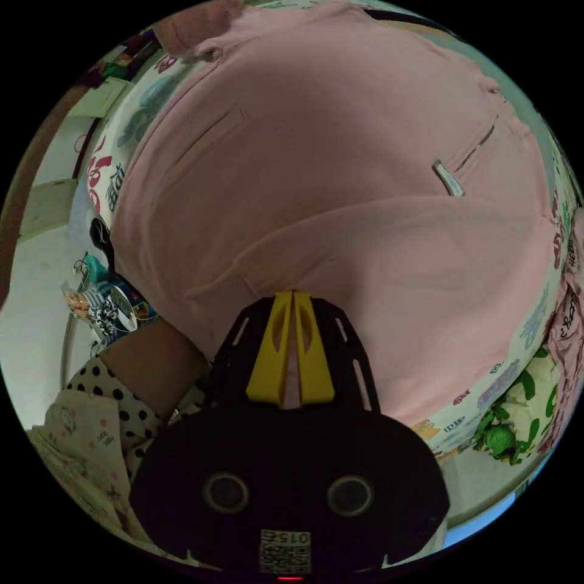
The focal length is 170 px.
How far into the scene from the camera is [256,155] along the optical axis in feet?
0.571

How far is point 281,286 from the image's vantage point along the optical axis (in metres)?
0.225

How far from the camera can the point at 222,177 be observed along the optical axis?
19.1 centimetres

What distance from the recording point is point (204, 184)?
19.7 cm

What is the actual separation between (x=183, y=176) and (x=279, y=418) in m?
0.317

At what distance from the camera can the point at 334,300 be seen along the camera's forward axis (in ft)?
0.741

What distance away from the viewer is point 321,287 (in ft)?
0.726

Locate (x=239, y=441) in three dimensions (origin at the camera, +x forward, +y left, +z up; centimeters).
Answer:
(4.0, 1.6, -4.4)

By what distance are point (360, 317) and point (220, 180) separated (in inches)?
10.79

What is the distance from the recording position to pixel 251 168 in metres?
0.182

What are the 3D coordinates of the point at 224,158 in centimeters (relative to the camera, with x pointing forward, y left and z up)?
(18.0, 9.2, 19.1)

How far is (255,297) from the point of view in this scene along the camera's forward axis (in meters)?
0.240

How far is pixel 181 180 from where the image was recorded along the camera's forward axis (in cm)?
19.9

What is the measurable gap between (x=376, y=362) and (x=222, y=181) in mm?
358

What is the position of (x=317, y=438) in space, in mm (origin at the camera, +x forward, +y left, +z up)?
(41, -8, -43)

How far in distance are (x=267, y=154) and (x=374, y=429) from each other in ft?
0.871
